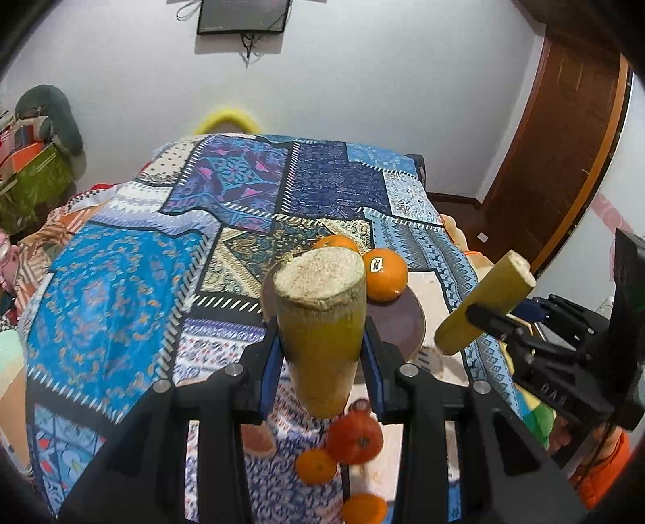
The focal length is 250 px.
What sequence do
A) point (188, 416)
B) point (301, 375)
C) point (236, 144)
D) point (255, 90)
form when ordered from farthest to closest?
point (255, 90)
point (236, 144)
point (301, 375)
point (188, 416)

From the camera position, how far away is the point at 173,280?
24.5 cm

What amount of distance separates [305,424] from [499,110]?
7.302 ft

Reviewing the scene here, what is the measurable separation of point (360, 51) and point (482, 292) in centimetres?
133.2

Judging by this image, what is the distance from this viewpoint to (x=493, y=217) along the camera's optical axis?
1789mm

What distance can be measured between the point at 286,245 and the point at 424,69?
1.432 meters

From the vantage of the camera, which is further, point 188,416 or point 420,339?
point 420,339

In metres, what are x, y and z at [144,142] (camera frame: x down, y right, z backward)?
(-0.611, -0.932, -0.935)

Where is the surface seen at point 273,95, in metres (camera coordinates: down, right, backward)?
(-0.812, -0.242, -1.014)

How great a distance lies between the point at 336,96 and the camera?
109.7cm

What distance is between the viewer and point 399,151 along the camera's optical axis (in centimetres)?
144.5

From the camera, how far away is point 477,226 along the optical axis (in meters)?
1.772

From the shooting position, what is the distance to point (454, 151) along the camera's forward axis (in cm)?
154.1

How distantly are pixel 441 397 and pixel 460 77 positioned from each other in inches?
71.23

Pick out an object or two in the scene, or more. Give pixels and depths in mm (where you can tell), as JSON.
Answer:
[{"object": "red tomato", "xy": [354, 437], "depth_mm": 155}, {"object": "bedspread", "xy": [121, 282], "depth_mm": 210}, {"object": "wooden door", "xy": [564, 161]}]

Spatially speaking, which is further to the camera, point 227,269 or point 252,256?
point 252,256

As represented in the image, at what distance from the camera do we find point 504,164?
1590 millimetres

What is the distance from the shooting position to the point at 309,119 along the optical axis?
116.4 cm
